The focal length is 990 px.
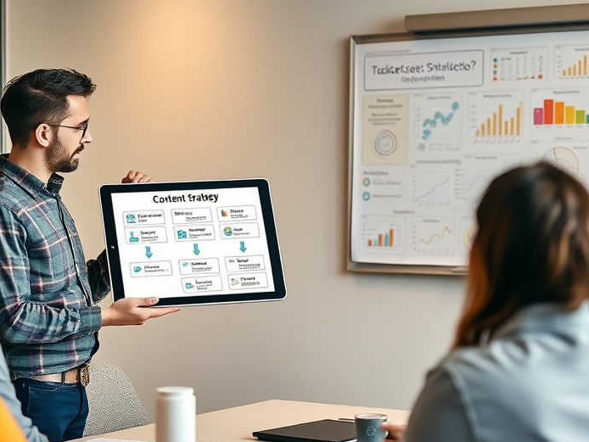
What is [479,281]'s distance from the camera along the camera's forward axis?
1435mm

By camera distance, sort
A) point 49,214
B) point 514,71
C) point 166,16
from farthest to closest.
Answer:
point 166,16, point 514,71, point 49,214

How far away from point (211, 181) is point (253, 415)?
725 millimetres

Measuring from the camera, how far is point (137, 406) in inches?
134

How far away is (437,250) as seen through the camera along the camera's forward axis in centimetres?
387

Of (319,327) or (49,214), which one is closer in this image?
(49,214)

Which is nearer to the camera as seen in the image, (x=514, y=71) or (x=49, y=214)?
(x=49, y=214)

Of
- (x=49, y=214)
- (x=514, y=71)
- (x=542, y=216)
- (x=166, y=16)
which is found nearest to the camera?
(x=542, y=216)

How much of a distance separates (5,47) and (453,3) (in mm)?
2213

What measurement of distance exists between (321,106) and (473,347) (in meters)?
2.77

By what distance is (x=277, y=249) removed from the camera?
3087 mm

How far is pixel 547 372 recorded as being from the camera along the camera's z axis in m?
1.35

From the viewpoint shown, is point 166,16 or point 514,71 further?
point 166,16

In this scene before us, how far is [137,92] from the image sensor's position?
4507 mm

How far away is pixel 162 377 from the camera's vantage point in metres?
4.47

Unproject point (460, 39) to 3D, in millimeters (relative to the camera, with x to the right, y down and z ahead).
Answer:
(636, -697, 3832)

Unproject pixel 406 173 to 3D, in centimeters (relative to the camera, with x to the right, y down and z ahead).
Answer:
(44, -19, 393)

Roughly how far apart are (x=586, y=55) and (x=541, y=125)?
0.29m

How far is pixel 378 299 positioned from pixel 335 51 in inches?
40.5

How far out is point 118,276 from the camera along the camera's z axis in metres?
2.92

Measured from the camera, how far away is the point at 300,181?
164 inches

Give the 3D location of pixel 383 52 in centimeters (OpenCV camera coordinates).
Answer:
(35, -67, 397)

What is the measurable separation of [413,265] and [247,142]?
91cm
